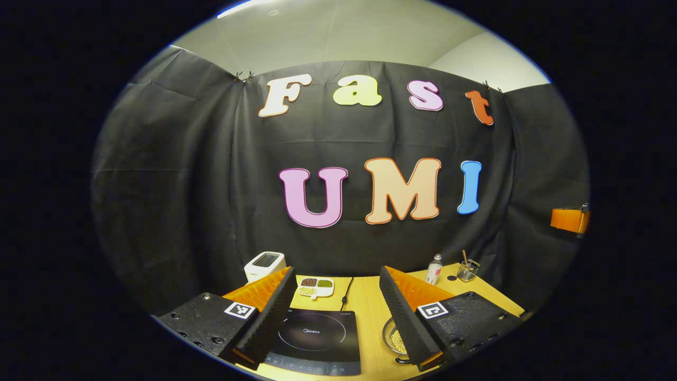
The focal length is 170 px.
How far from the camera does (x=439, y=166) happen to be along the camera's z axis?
0.659 metres

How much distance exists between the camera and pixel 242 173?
72.5cm

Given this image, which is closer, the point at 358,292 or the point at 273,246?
the point at 358,292

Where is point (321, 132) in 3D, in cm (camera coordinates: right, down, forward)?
(-7.6, -30.0, 68.0)

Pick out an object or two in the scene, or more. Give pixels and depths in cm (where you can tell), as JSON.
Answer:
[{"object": "induction cooktop", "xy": [316, 338]}, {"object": "glass jar", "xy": [468, 270]}, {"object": "white toaster", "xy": [264, 264], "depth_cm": 57.3}, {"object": "small bottle", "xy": [434, 269], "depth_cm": 52.8}, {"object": "pot", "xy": [393, 338]}]

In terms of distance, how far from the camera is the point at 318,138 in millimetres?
682

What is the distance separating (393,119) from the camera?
0.671 metres

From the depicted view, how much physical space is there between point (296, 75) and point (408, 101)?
60.0cm

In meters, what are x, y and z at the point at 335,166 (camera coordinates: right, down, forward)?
(-0.016, -0.129, 0.685)

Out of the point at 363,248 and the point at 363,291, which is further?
the point at 363,248

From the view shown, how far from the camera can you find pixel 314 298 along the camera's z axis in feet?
1.788

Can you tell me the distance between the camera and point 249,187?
2.375ft

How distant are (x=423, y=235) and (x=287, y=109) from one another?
93.1 centimetres

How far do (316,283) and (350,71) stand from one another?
1210 millimetres

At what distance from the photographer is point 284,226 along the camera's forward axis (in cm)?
72.6

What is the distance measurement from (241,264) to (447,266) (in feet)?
3.743

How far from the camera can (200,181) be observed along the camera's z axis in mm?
570
